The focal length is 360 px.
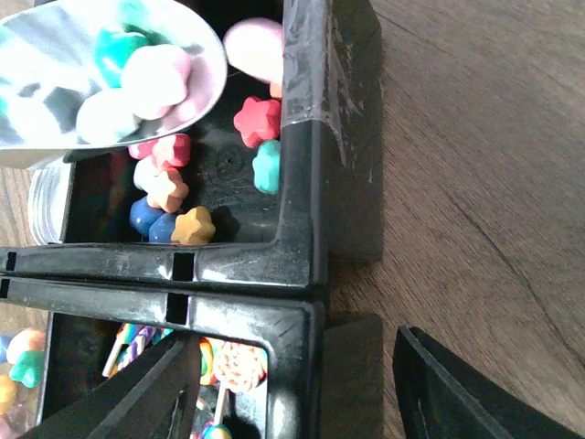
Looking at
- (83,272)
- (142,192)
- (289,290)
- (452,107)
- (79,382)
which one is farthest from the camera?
(142,192)

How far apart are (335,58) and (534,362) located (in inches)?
4.27

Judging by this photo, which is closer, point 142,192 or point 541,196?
point 541,196

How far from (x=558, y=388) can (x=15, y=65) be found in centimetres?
21.7

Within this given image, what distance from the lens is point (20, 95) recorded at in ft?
0.44

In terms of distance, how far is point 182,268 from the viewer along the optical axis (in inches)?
3.36

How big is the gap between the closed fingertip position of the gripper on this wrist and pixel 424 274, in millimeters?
61

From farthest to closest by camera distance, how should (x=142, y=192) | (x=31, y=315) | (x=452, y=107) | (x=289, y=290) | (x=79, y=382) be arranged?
(x=31, y=315), (x=142, y=192), (x=79, y=382), (x=452, y=107), (x=289, y=290)

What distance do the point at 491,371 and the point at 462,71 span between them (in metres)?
0.11

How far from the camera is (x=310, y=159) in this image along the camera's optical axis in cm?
7.1

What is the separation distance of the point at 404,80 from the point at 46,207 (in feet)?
0.90

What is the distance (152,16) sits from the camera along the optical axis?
116 mm

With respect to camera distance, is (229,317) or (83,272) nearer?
(229,317)

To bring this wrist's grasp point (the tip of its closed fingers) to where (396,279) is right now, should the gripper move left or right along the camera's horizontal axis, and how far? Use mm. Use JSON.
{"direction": "right", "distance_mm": 39}

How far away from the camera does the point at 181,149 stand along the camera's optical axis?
0.19 meters

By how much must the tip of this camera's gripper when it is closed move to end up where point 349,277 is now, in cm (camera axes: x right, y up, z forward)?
(2.2, 1.1, 5.0)

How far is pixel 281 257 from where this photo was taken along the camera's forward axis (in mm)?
70

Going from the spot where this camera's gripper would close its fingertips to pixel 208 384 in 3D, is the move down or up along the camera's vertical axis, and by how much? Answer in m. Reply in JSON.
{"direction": "down", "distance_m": 0.043}

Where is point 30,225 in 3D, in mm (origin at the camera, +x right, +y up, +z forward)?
(-194, -4, 264)

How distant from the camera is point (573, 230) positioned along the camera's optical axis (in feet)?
0.36

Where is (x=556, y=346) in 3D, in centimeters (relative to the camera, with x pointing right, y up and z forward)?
(8.1, -3.9, 10.8)

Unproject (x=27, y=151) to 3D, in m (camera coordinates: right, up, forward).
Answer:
(-0.092, 0.024, 0.123)

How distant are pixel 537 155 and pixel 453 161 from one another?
0.03 meters

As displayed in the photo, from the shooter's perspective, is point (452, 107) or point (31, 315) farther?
point (31, 315)

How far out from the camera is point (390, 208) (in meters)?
0.14

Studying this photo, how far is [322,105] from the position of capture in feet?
0.24

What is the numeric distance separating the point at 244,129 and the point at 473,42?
0.325 feet
